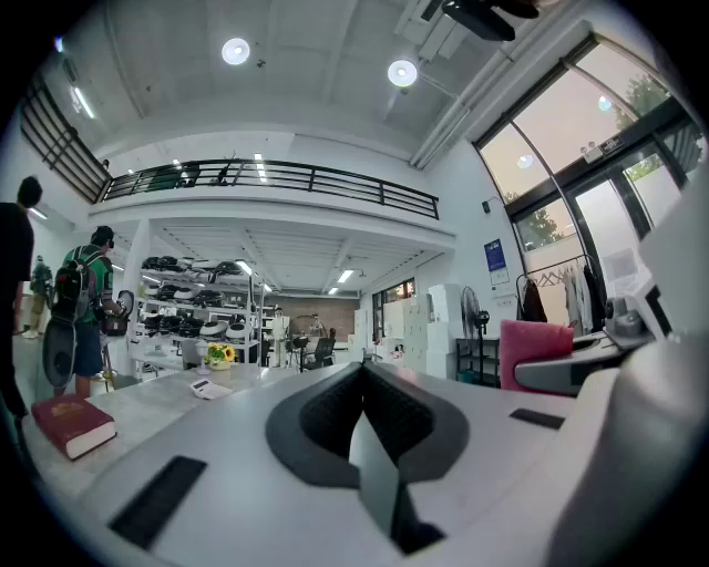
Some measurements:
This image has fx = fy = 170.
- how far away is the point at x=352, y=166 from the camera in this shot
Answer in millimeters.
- Depth: 3116 mm.
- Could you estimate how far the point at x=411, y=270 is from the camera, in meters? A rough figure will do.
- I'd estimate 4.38 m.
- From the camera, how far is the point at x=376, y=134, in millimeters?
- The point at x=376, y=134 sits about 3112 mm away.
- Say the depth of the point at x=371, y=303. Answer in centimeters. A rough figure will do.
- The camera is 651 cm from the point at x=371, y=303.
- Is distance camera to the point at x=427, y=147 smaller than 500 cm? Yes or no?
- yes
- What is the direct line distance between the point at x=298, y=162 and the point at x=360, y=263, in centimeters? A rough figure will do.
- Estimated: 280 cm.
